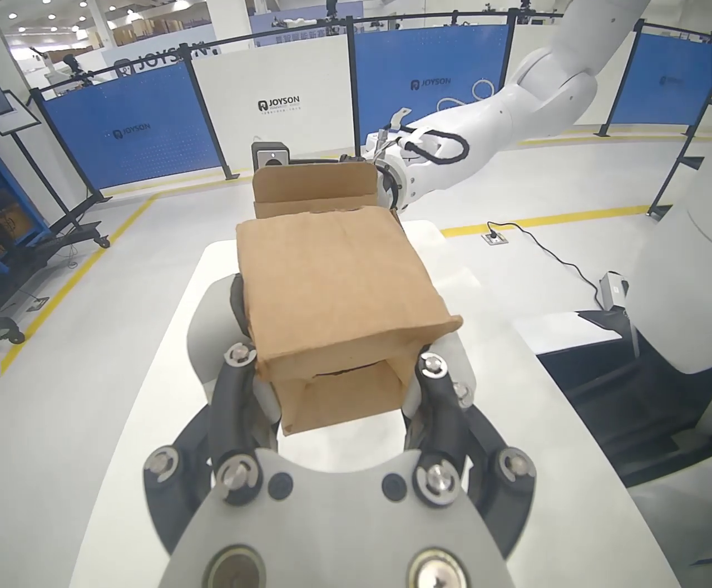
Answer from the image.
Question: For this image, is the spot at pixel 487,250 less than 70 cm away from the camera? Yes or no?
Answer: No

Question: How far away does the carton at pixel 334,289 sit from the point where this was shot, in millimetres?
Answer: The estimated depth of the carton at pixel 334,289 from the camera is 95 mm.

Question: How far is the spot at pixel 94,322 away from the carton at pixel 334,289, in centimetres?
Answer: The vector from the spot at pixel 94,322 to the carton at pixel 334,289 has a length of 192.1 cm.

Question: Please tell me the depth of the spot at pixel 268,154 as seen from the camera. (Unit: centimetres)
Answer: The range from the camera to the spot at pixel 268,154 is 25.4 cm.

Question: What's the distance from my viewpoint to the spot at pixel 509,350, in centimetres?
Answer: The spot at pixel 509,350 lies at roughly 40.0 cm from the camera.

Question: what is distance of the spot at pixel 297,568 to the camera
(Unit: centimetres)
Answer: From where the picture was taken, the spot at pixel 297,568 is about 4.7 cm away.

